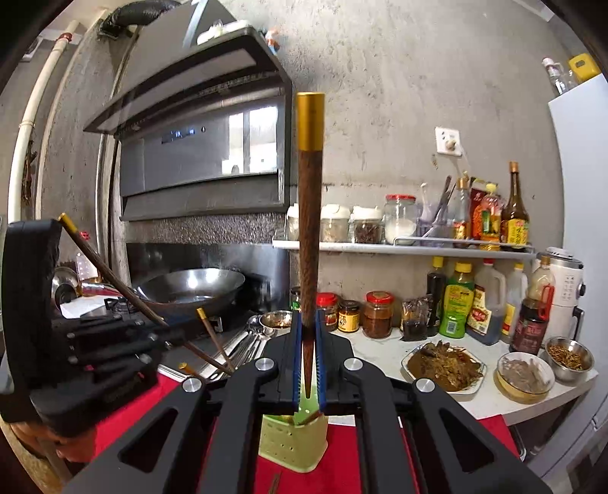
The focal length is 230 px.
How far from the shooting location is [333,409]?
6.3 cm

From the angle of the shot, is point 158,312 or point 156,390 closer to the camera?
point 156,390

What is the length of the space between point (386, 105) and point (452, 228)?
437 millimetres

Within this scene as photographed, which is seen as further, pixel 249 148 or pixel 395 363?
pixel 249 148

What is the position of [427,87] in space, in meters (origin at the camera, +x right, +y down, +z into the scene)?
(0.405, -0.580, 0.547)

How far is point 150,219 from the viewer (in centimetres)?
87.0

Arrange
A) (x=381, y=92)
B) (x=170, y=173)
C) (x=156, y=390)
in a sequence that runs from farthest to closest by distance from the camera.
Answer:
(x=170, y=173) → (x=381, y=92) → (x=156, y=390)

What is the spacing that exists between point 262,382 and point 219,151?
2.663 feet

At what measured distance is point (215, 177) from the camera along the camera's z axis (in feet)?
2.395

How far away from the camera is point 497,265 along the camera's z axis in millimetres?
563

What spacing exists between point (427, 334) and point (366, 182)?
0.510 metres

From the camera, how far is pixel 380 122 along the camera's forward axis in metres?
0.621

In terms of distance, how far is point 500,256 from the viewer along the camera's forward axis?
19.28 inches

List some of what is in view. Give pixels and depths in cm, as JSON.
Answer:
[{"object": "sauce bottles", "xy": [485, 304], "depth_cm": 55.4}, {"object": "green utensil basket", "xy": [293, 445], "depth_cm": 23.5}]

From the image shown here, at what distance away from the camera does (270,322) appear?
68.3 centimetres

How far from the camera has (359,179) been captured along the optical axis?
0.677 metres

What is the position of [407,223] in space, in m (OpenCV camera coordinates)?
(0.266, -0.097, 0.575)

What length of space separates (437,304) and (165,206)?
107.8 cm
